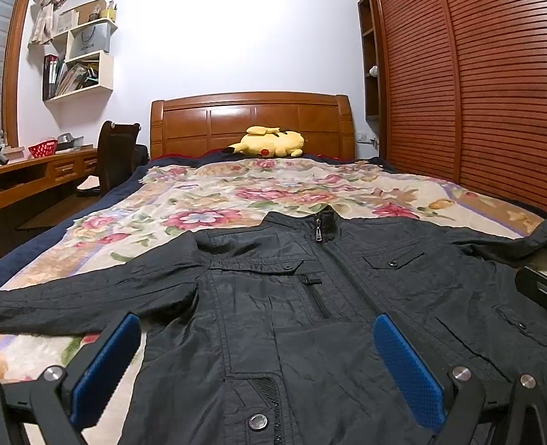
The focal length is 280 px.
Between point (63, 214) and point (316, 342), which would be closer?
point (316, 342)

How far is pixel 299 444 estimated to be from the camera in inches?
5.44

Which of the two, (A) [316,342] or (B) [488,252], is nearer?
(A) [316,342]

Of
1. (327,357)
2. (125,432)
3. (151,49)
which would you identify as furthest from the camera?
(151,49)

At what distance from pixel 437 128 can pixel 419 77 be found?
325 mm

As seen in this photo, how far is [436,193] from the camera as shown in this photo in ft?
2.583

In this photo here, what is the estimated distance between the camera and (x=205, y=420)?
0.163 m

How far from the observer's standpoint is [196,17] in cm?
163.3

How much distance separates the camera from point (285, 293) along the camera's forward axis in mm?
352

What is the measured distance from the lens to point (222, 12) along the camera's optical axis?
1.651 m

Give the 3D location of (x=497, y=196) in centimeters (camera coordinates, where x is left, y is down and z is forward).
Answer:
(-85.1, -10.7, 80.1)

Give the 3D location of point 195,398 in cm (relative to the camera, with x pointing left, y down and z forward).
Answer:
(6.1, 14.1, 18.5)

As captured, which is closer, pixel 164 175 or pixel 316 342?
pixel 316 342

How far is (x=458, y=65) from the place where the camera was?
869 mm

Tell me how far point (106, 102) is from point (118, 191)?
1.136 meters

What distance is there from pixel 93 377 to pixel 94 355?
0.010 meters

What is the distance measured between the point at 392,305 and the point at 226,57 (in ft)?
6.609

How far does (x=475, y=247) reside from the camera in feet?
1.304

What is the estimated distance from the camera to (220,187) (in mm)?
1124

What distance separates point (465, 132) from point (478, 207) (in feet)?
1.646

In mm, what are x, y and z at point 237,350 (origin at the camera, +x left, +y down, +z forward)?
(34, 123, 246)

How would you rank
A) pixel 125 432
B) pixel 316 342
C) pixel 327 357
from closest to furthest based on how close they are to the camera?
1. pixel 125 432
2. pixel 327 357
3. pixel 316 342

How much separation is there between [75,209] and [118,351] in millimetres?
1385
